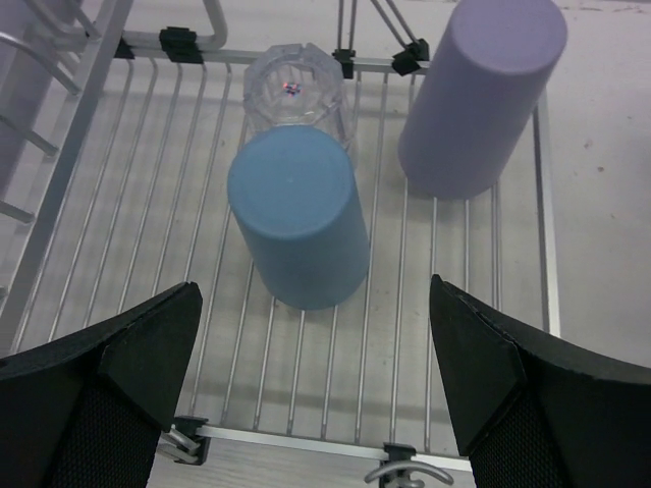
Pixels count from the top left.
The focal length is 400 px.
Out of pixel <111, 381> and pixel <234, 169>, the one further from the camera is pixel <234, 169>.
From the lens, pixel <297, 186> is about 18.2 centimeters away.
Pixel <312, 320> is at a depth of 33.6 centimeters.
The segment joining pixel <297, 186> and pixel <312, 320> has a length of 17.9 centimeters.
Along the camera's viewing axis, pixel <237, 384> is 32.3 centimeters out.
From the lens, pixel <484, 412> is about 9.4 centimeters away.
